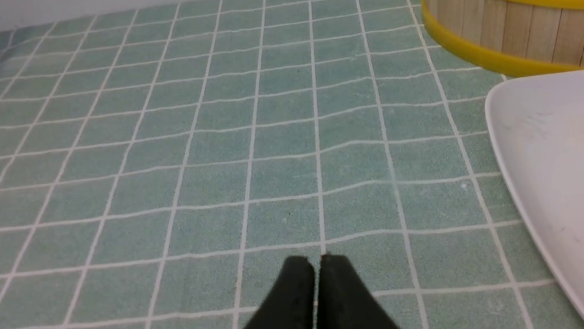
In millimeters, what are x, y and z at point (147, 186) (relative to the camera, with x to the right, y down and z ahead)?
(-96, 15, 349)

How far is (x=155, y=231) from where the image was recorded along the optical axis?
0.317 meters

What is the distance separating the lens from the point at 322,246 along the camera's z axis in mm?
290

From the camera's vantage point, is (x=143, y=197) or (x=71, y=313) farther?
(x=143, y=197)

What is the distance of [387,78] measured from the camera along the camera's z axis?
0.403 meters

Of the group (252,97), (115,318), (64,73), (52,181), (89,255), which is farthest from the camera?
(64,73)

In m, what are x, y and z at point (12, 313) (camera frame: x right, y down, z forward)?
(-0.151, 0.080, 0.287)

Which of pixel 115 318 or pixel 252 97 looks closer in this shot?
pixel 115 318

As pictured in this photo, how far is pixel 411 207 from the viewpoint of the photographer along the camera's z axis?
11.89 inches

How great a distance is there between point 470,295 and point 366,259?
0.055 m

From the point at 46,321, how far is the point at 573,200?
0.955 feet

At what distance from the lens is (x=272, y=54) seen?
1.491 feet

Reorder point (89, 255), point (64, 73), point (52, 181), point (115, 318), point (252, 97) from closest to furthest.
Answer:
point (115, 318)
point (89, 255)
point (52, 181)
point (252, 97)
point (64, 73)

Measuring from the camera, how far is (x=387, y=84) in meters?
0.398

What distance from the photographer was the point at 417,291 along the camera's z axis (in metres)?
0.260

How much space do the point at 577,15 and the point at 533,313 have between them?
0.199 meters

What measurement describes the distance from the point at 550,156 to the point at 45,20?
21.71 inches

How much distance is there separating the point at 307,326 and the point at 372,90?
32.2 centimetres

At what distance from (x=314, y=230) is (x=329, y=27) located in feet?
0.796

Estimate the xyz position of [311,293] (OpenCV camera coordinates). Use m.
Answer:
(0.004, 0.024, 0.098)

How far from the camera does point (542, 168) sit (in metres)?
0.304

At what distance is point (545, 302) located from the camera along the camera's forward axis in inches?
9.69
